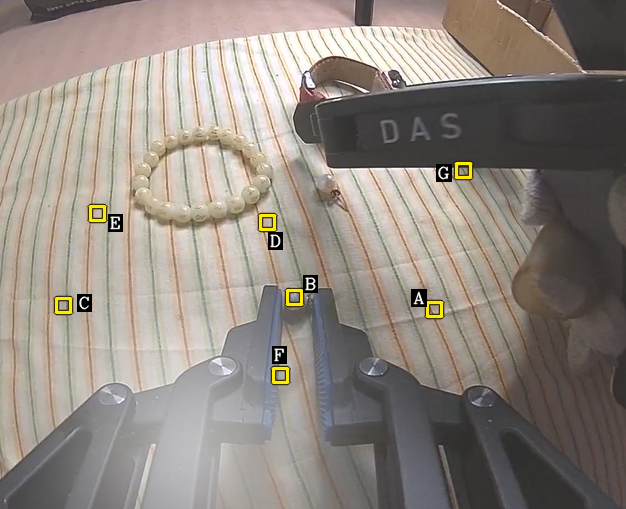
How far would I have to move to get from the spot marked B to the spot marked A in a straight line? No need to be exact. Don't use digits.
fifty-six millimetres
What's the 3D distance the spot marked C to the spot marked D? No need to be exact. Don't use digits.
ninety millimetres
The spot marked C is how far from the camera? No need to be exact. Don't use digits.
one hundred ten millimetres
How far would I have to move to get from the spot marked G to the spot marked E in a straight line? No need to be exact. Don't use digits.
one hundred eighty-two millimetres
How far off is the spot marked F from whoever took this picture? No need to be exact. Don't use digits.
one hundred fifteen millimetres
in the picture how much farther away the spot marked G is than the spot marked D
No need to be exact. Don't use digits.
thirty-two millimetres
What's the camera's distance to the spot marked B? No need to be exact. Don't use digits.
one hundred twenty-five millimetres
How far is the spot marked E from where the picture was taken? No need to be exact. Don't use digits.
one hundred thirty-one millimetres
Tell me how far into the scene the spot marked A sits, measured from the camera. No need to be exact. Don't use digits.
one hundred thirty-four millimetres
